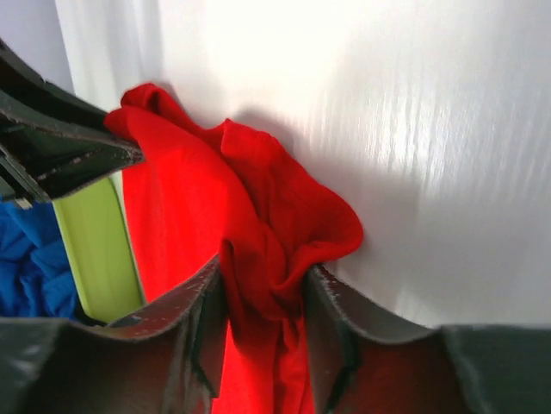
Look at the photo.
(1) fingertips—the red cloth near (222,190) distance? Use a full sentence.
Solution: From the fingertips, the distance to the red cloth near (222,190) comes to 35mm.
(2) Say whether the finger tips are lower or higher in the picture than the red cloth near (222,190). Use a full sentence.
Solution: In the picture, the finger tips appear lower than the red cloth near (222,190).
